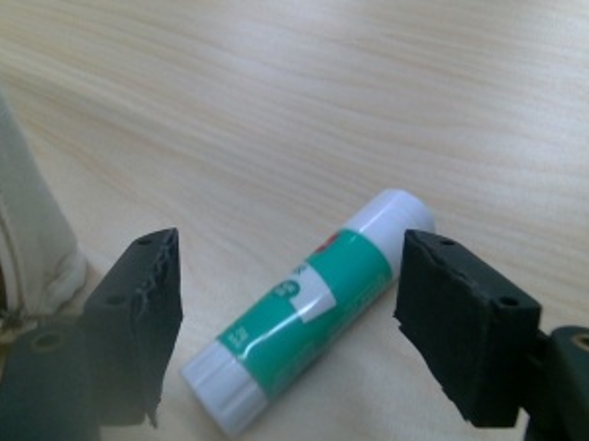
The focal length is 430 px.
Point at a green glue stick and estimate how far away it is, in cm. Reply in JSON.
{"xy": [246, 367], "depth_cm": 12.0}
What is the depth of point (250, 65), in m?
0.23
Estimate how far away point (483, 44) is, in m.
0.24
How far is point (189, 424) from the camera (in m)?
0.13
